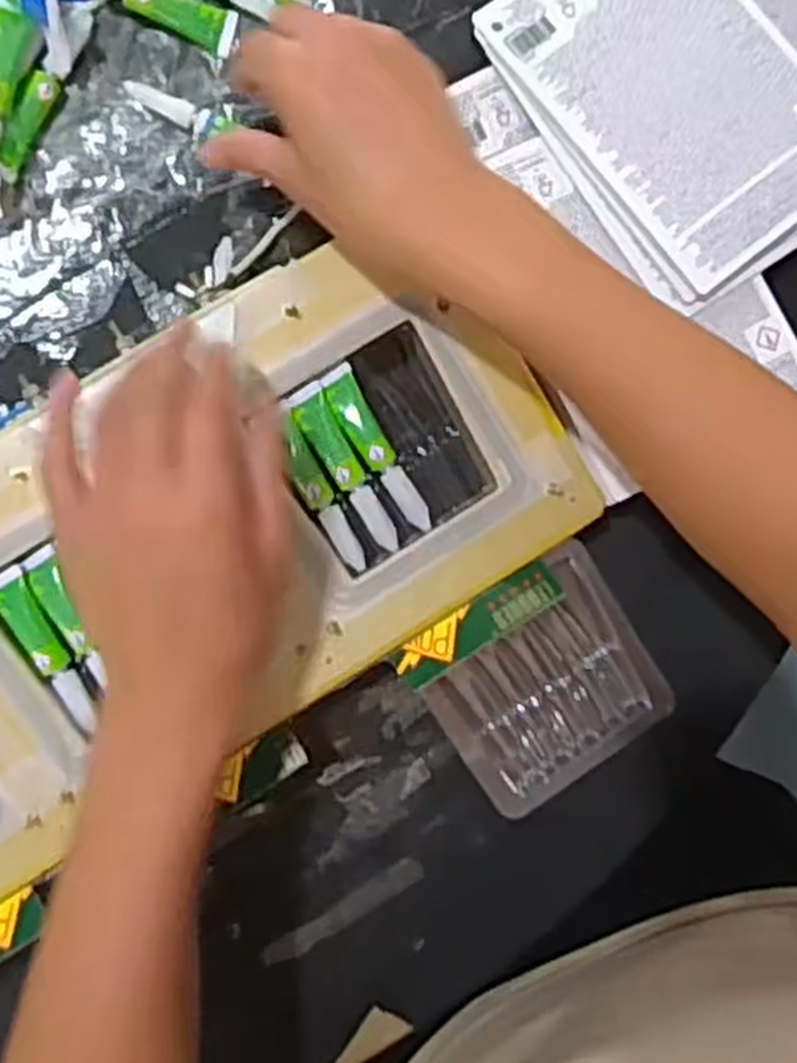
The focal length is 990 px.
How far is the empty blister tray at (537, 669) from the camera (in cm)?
48.7
